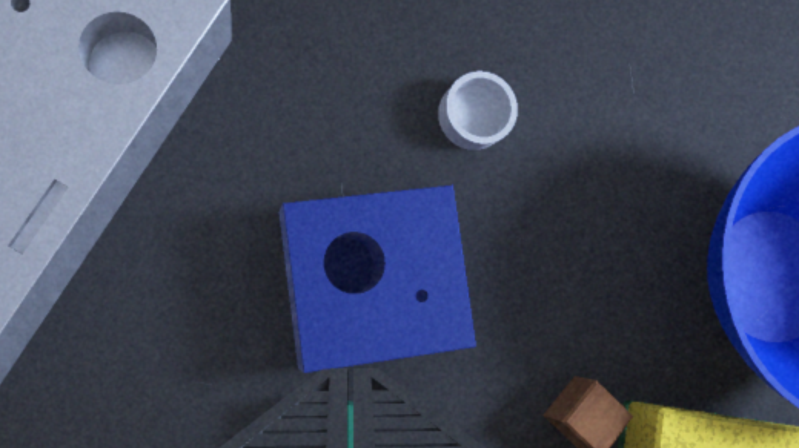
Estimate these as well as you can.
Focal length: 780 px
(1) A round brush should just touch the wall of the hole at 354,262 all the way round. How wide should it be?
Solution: 3 centimeters
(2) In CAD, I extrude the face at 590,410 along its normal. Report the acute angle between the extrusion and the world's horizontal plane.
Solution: 90 degrees
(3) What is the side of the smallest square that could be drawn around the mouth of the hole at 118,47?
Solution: 3 centimeters
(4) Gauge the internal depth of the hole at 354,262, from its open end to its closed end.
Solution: 3 centimeters
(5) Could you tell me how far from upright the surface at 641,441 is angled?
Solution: 0 degrees
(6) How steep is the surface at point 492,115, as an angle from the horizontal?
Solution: 1 degree
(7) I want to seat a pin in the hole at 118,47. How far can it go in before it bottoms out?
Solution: 2 centimeters
